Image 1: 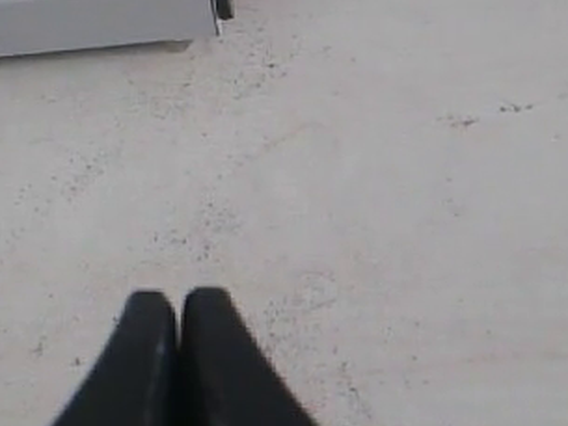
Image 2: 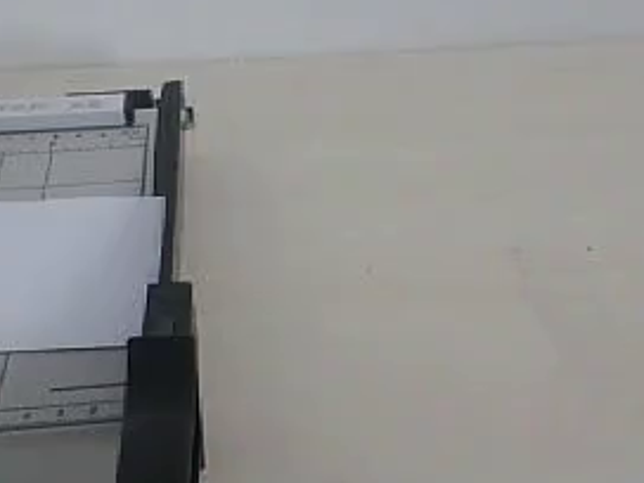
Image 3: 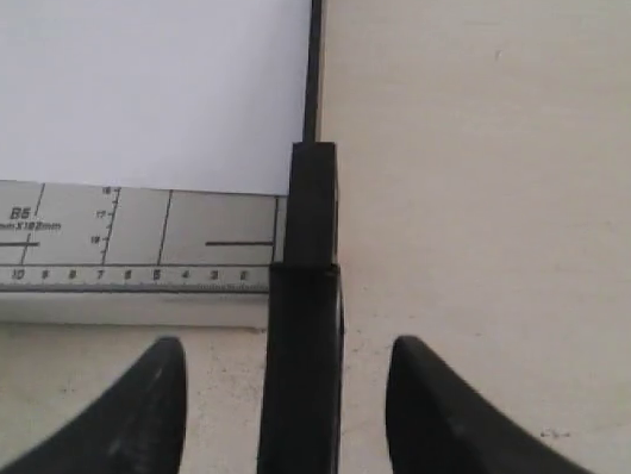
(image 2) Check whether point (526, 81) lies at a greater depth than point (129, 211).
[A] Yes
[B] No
A
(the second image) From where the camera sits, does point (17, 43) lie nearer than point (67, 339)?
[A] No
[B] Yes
A
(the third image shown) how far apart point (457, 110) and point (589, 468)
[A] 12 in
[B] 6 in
B
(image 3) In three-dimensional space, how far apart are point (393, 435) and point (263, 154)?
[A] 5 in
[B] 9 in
A
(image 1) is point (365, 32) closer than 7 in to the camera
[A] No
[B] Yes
A
